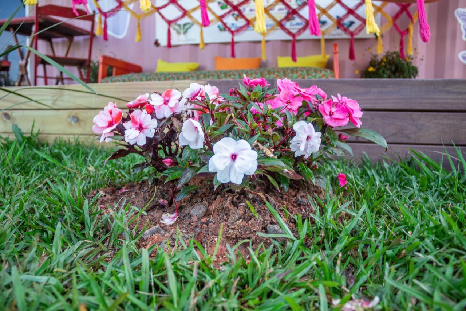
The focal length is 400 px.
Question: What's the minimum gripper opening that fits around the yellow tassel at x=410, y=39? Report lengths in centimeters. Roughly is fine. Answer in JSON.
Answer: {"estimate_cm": 3}

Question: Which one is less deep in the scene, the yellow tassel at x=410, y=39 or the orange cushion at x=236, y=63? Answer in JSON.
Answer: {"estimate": "yellow tassel"}

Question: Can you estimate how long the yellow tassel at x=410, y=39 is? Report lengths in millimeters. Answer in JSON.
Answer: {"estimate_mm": 223}

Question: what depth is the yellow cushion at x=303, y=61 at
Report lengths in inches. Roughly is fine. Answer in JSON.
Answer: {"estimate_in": 128}

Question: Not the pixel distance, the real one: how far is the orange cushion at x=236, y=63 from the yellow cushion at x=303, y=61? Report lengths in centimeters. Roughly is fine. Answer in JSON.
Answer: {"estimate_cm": 59}

